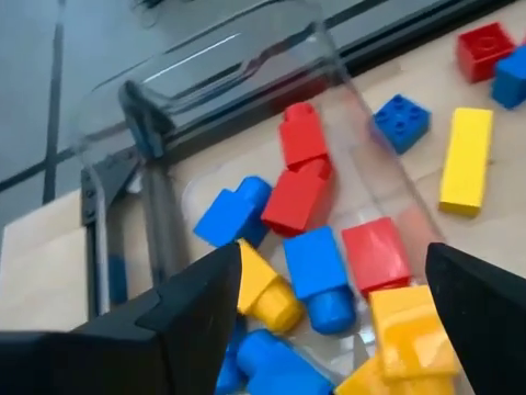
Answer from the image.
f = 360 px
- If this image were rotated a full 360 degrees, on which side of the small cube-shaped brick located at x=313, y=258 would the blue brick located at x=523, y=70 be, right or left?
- Right
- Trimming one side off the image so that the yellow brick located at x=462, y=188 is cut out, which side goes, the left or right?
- Right
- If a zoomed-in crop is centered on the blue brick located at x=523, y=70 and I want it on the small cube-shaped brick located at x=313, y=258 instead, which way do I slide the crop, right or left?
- Left
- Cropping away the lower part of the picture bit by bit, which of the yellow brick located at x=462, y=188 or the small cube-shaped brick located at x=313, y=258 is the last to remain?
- The yellow brick
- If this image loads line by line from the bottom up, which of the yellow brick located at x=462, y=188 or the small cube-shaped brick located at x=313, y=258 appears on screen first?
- The small cube-shaped brick
